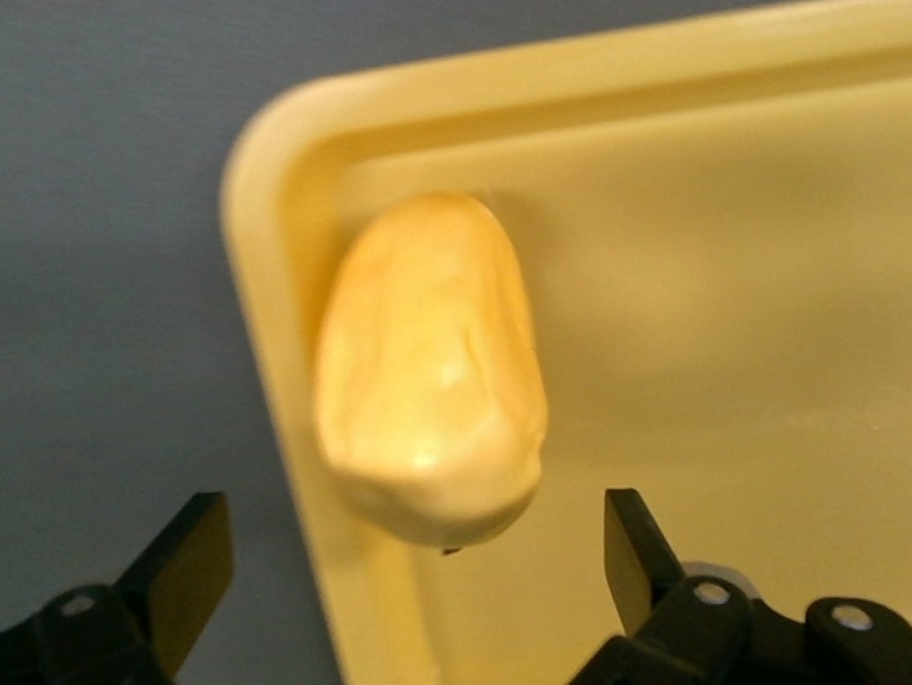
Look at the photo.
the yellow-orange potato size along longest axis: 0.09 metres
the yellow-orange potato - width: 0.06 metres
